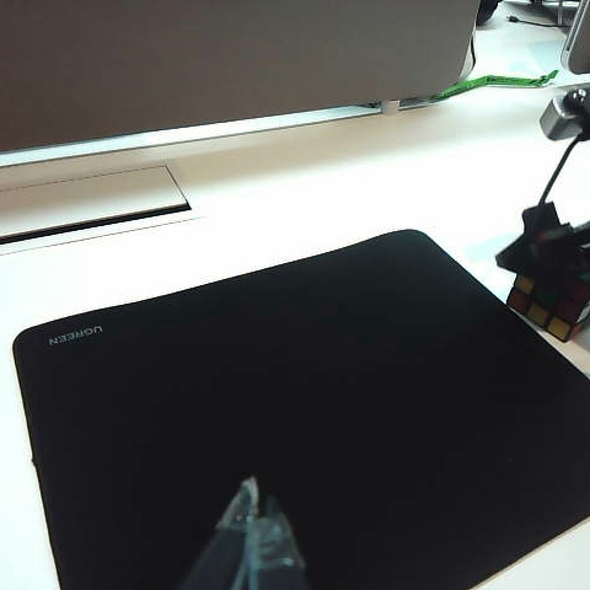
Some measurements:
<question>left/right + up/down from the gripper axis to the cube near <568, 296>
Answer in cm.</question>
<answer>20 centimeters to the right, then 12 centimeters down</answer>
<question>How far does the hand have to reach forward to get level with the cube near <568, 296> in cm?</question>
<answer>30 centimeters</answer>
